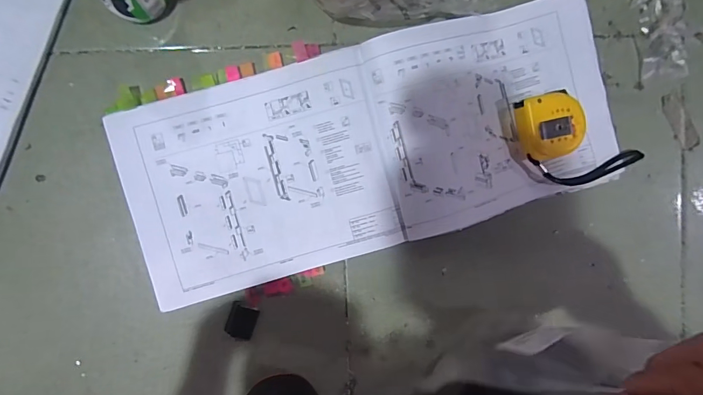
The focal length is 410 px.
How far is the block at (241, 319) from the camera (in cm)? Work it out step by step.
Opposite edges: (247, 305), (235, 340)
Actual span ≈ 4.1 cm
Span in the image = √((247 - 235)² + (340 - 305)²) = 37 px
Distance = focal length × actual span / span in the image = 410 × 4.1 / 37 = 45.4 cm
